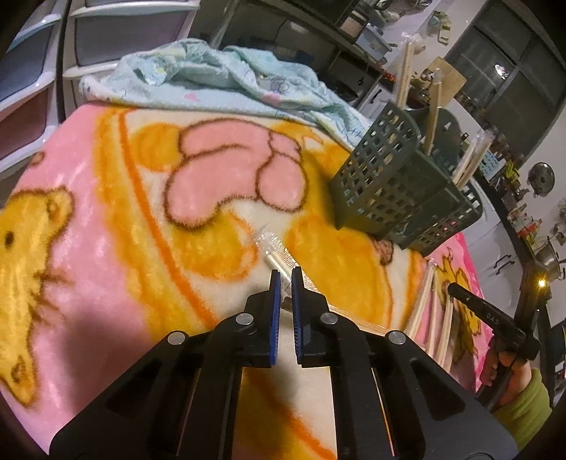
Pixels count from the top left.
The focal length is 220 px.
Prompt: If you stretched a string from pixel [325, 370] straight to the crumpled light-blue cloth @ [219, 78], how long would it be?
1. 35.5 cm
2. 74.2 cm
Response: 1. 35.5 cm

Prompt: What's the camera depth reading for the crumpled light-blue cloth @ [219, 78]?
1. 12.1 cm
2. 25.1 cm
Response: 2. 25.1 cm

Prompt: Depth ordering question: the dark green slotted utensil holder @ [389, 177] in front of pixel [114, 302] relative to the camera?
1. No
2. Yes
Response: 1. No

Prompt: What's the distance to pixel [300, 406] from the camera position?
1. 31.0 cm
2. 10.1 cm
3. 21.3 cm
4. 14.6 cm
Response: 2. 10.1 cm

Prompt: Any idea how far the dark green slotted utensil holder @ [389, 177] is from pixel [342, 208]?
1. 12.7 cm
2. 3.1 cm
3. 6.3 cm
Response: 3. 6.3 cm

